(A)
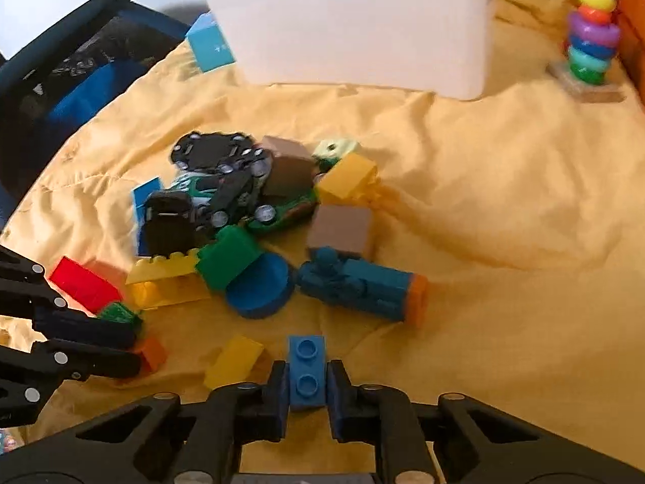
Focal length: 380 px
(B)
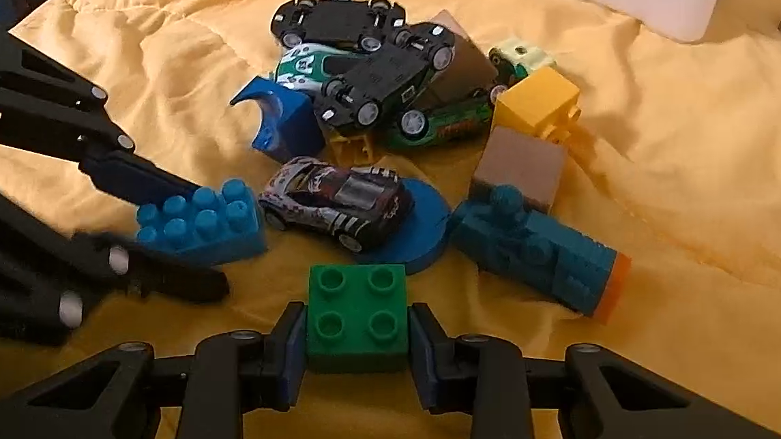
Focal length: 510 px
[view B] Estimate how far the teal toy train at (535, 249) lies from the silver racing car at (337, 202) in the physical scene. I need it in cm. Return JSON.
{"value_cm": 6.7}
